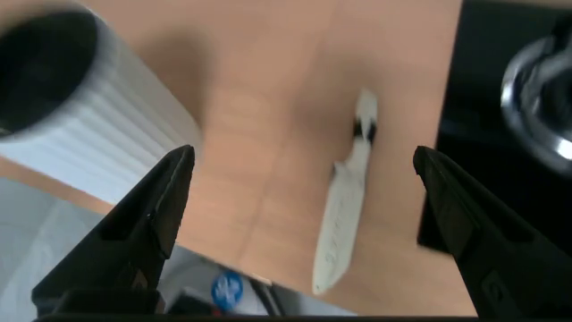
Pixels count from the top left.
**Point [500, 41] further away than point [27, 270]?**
no

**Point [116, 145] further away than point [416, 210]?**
no

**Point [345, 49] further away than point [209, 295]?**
no

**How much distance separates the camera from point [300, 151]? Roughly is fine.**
394mm

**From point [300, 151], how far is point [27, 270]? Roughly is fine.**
1334mm

